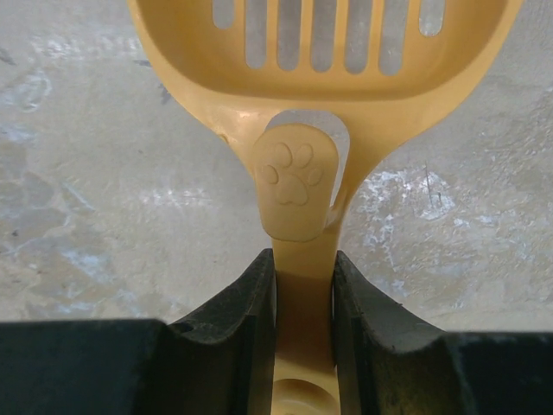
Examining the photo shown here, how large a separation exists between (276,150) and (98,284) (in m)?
0.17

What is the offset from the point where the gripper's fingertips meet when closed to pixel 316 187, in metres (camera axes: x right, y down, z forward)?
(0.000, -0.034, -0.050)

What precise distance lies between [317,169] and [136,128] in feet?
0.38

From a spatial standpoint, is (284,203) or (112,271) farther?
(112,271)

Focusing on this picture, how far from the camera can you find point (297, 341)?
4.58 inches

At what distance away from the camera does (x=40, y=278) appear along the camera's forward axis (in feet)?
0.72

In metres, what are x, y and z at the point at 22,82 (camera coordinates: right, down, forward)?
(-0.111, -0.055, 0.175)

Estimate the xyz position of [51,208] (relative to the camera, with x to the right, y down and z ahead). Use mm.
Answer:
(-114, 1, 199)

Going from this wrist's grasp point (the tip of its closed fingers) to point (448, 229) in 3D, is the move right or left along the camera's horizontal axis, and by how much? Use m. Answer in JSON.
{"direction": "right", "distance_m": 0.077}

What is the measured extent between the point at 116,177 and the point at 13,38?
0.07 m

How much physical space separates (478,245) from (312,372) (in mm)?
121

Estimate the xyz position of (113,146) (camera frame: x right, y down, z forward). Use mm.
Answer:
(-76, -29, 183)

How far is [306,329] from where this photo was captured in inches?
4.57

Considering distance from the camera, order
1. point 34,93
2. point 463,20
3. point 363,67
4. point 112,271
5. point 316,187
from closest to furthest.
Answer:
point 316,187
point 463,20
point 363,67
point 34,93
point 112,271

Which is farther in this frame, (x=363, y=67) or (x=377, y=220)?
(x=377, y=220)

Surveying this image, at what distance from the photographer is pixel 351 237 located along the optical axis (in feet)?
0.62

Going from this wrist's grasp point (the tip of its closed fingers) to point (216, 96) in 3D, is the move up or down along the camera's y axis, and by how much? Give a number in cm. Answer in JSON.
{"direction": "up", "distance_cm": 6.0}

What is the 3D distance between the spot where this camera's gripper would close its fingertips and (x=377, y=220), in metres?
0.06

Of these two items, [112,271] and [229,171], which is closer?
[229,171]

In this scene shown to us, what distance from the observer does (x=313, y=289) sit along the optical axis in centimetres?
11.5

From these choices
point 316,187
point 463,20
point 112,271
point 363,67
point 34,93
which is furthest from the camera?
point 112,271

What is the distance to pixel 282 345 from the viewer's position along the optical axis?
11.6cm

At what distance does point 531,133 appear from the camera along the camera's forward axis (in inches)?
6.34

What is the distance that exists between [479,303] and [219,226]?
0.15 metres

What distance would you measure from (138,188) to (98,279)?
0.06 metres

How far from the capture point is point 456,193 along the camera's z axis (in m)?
0.18

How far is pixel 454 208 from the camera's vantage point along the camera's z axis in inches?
7.04
